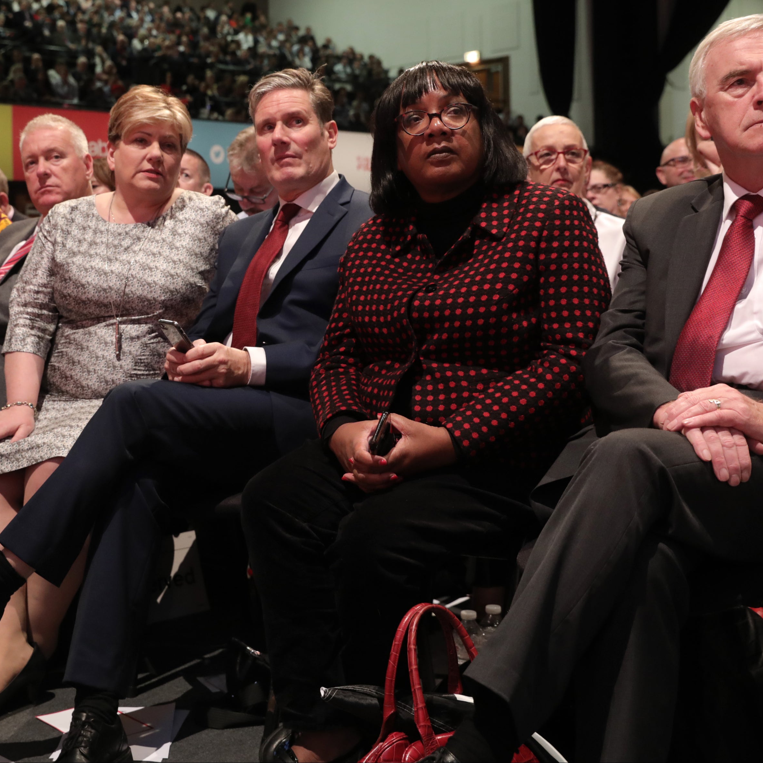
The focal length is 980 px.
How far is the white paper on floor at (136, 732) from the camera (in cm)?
226.2
